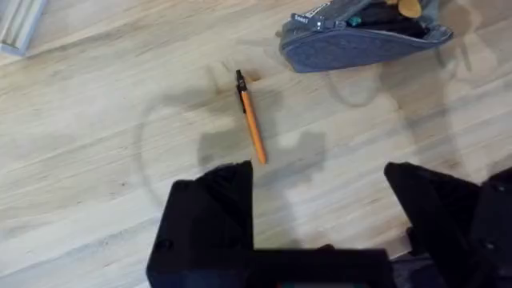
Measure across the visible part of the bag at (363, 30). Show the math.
Real size ≈ 24.1 cm
Opposite edges: (279, 43), (437, 19)
Apparent size = √((437 − 279)² + (43 − 19)²) = 160 px
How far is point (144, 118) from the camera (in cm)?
42.7
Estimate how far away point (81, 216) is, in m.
0.429
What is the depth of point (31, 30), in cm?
39.3
